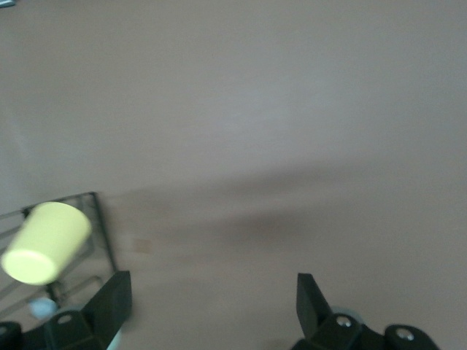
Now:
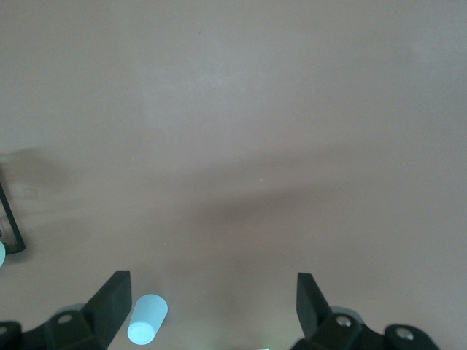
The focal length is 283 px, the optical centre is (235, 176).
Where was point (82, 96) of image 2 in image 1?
[213, 119]
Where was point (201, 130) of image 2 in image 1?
[373, 157]
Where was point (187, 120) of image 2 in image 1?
[354, 144]
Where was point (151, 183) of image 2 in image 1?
[300, 230]
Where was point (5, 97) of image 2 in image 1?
[119, 126]
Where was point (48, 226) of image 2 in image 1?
[161, 287]
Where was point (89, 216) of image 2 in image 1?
[214, 274]
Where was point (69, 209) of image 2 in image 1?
[189, 266]
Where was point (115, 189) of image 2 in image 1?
[251, 240]
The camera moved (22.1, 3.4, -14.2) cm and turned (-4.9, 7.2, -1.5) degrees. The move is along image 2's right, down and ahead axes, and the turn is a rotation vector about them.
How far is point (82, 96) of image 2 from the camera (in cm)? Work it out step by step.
Same point in image 1: (213, 119)
Lens distortion: small
Corrected for the turn = (213, 119) rotated by (4.9, -7.2, 1.5) degrees = (178, 91)
Shift in x = 178 - 82 = 96 px
Pixels from centre = 178 - 235 = -57 px
Depth = (focal length * move right - pixels from centre * move ahead) / shift = (283 * 22.1 - (-57) * (-14.2)) / 96 = (6254.3 - 809.4) / 96 = 5444.9 / 96 = 56.7 cm
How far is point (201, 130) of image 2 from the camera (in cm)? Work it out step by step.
Same point in image 1: (373, 157)
Lens distortion: small
Corrected for the turn = (373, 157) rotated by (4.9, -7.2, 1.5) degrees = (333, 137)
Shift in x = 333 - 201 = 132 px
Pixels from centre = 333 - 235 = 98 px
Depth = (focal length * move right - pixels from centre * move ahead) / shift = (283 * 22.1 - 98 * (-14.2)) / 132 = (6254.3 - (-1391.6)) / 132 = 7645.9 / 132 = 57.9 cm
